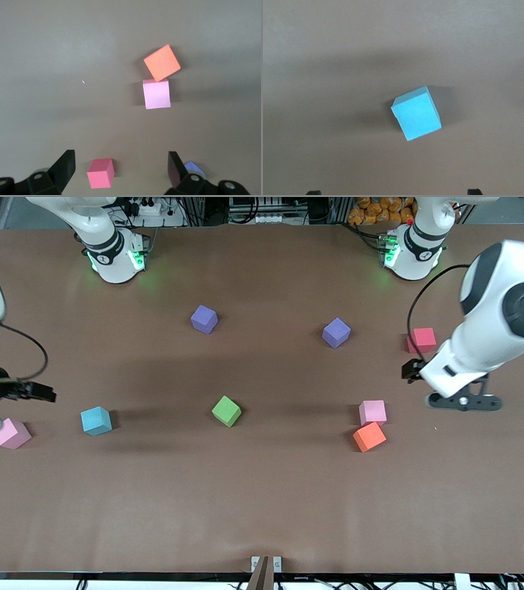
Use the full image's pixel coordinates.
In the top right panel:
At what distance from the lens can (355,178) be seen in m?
0.485

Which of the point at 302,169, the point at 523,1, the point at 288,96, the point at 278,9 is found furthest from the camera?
the point at 302,169

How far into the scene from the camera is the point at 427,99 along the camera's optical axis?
0.365 m

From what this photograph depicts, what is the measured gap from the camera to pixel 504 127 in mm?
419

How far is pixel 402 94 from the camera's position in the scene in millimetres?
429

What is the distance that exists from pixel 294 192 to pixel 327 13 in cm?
36.1

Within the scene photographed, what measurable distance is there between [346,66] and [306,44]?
7.6 centimetres

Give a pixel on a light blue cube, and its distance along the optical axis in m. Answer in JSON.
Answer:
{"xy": [417, 113], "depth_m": 0.374}

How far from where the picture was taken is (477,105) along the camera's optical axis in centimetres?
41.6

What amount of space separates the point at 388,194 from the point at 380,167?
0.061m

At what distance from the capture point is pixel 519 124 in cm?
41.4

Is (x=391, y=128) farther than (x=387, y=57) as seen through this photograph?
Yes

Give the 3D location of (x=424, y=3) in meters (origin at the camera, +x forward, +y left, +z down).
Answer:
(0.388, -0.050, -0.149)

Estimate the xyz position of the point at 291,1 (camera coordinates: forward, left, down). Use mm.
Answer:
(417, 166, -158)

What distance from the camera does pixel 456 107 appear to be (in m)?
0.422

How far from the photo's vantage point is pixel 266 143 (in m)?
0.492

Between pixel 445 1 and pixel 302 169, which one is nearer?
pixel 445 1
